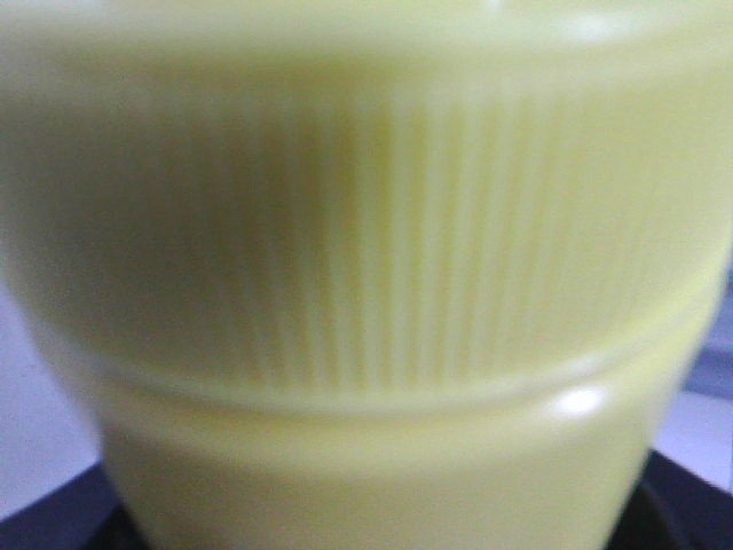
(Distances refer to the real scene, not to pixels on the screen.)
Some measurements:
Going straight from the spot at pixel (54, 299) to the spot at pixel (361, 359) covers 5 cm.
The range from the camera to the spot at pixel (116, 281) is 7 cm.
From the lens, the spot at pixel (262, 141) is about 8 cm away.
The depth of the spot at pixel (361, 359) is 10 cm.
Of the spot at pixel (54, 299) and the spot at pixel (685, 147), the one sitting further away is the spot at pixel (685, 147).
